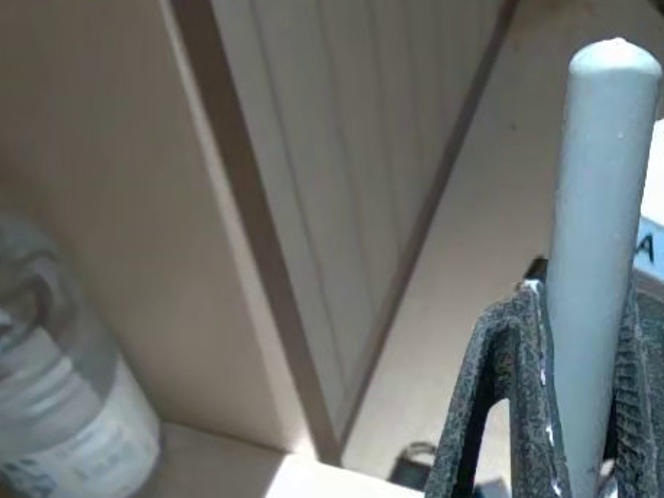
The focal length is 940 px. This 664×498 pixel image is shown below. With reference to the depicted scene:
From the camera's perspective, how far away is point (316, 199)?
1.019 metres

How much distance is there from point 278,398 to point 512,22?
1616 millimetres

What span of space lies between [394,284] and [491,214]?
0.240 m

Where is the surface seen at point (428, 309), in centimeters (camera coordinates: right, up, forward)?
(15.3, -9.2, 146.2)

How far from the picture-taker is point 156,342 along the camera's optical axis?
42.3cm

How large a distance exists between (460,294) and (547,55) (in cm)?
60.1

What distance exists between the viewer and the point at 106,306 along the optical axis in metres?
0.415

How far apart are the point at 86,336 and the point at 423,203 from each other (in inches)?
45.10

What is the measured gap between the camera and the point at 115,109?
31.4 centimetres

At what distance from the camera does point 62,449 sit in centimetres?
39.3

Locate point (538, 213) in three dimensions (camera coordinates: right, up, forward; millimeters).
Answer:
(348, 62, 1559)

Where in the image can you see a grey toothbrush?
(596, 238)

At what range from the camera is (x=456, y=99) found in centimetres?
157.9

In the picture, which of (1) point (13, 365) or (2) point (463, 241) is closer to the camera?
(1) point (13, 365)

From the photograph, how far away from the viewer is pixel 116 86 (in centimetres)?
30.6

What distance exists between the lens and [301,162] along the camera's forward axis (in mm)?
967

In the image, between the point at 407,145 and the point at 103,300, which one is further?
the point at 407,145
